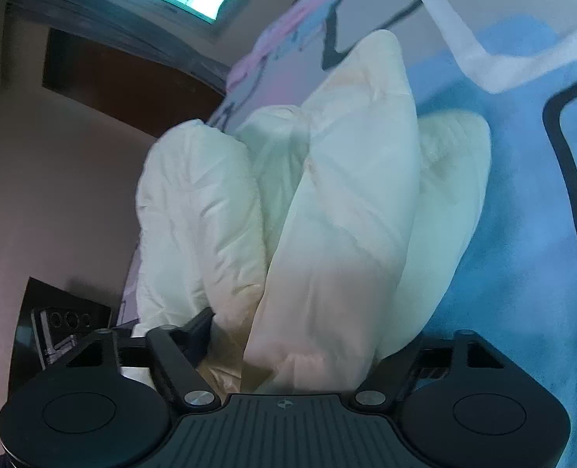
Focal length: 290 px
Measured from the camera, the closer of pixel column 57, row 123 and pixel column 95, row 311 is pixel column 95, row 311.
Between pixel column 82, row 120 and pixel column 42, row 234, the one more in the foreground is pixel column 42, row 234.
The camera sees pixel column 226, row 72 at a depth of 1.79 metres.
The z-distance from the camera to pixel column 54, row 183 is 1.82 metres.
In camera coordinates, pixel column 92, row 244 has a depth of 1.94 metres.
The estimated distance from pixel column 42, row 234 to pixel column 95, row 311 is 0.85 metres.
Taking depth into account, pixel column 57, row 123 and pixel column 54, row 183 are 0.61 metres apart.
